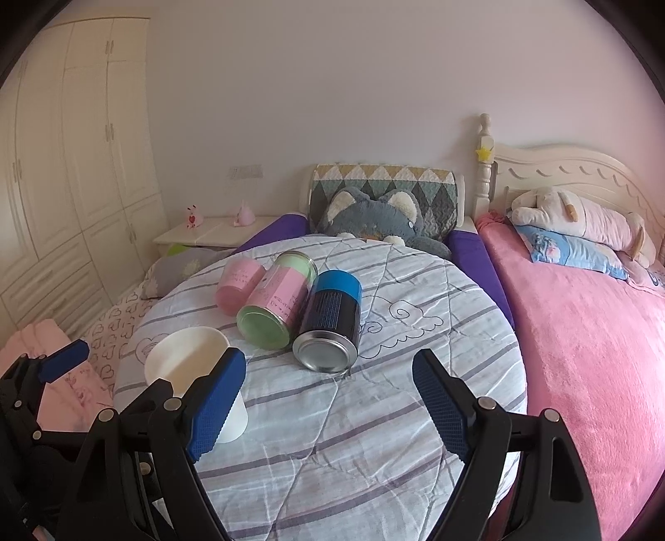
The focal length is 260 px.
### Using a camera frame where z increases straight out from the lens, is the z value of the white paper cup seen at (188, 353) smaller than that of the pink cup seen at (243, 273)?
Yes

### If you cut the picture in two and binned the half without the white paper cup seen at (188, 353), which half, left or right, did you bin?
Right

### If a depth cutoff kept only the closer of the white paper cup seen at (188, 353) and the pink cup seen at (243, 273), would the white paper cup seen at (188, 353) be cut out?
No

